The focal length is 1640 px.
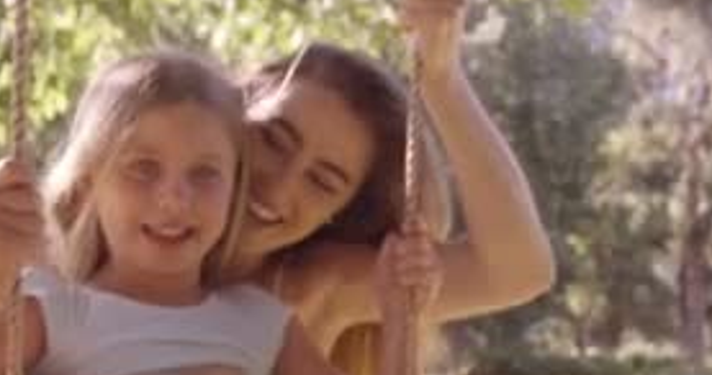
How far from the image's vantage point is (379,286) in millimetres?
1671

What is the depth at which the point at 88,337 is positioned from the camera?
1536 millimetres

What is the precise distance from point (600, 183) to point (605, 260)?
1.76 metres

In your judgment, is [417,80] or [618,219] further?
[618,219]

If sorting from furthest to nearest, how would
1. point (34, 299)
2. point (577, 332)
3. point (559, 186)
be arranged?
point (577, 332) → point (559, 186) → point (34, 299)

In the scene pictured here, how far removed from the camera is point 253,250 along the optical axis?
1761 millimetres

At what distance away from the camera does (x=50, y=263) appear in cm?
160

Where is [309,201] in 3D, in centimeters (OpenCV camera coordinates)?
(-5, 2, 183)

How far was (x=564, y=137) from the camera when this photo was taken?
18.1 meters

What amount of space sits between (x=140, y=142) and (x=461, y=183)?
1.54ft

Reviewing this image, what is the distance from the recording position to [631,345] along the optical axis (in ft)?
81.4

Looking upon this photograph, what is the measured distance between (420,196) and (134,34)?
2369 mm

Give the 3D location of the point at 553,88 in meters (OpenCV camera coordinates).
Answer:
(2.20, -1.10, 18.14)

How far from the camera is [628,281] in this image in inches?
905

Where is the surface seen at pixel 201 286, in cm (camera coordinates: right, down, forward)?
(-15, 10, 164)

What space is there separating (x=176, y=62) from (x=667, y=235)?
2228 cm

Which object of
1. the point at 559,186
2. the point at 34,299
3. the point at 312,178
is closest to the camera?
the point at 34,299

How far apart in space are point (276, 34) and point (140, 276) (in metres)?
2.84

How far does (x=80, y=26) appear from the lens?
13.3 ft

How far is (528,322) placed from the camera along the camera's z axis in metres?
19.1

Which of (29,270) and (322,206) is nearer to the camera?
(29,270)

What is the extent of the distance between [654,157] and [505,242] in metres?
22.6

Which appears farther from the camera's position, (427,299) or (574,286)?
(574,286)
